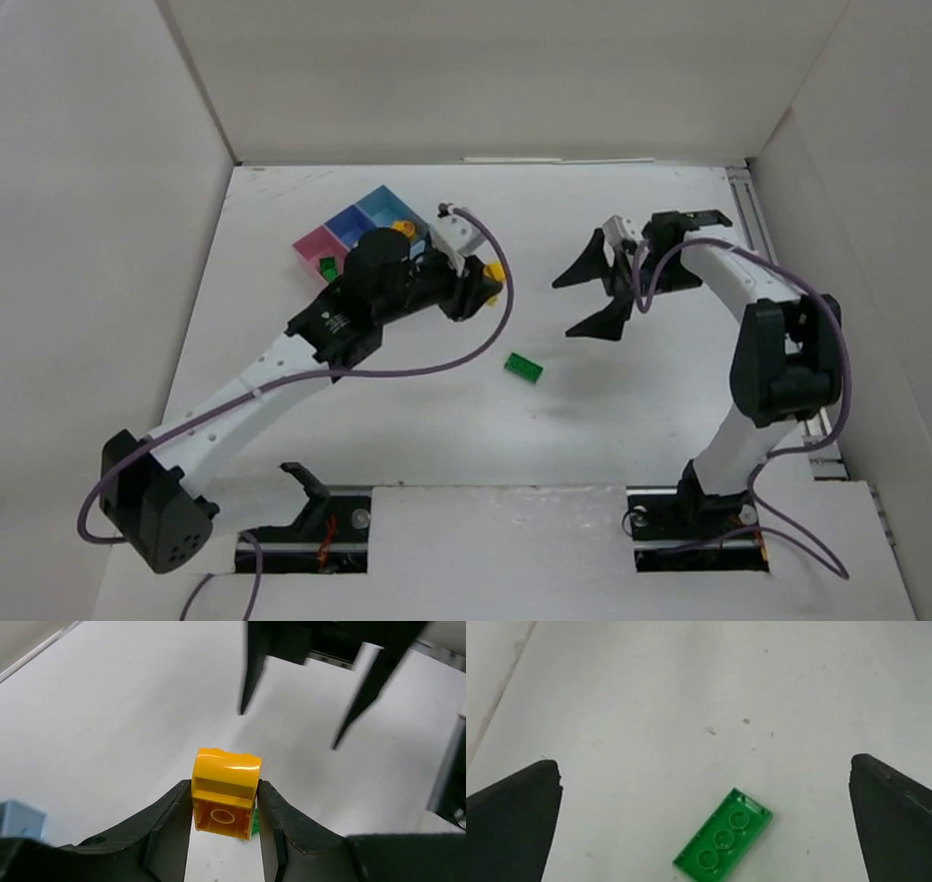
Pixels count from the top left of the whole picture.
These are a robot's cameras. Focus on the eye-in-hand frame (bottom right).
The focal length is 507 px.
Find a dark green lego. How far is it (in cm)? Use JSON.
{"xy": [722, 839], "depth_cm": 32.4}
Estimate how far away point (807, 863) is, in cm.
31.4
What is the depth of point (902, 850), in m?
0.107
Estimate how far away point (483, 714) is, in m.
0.409
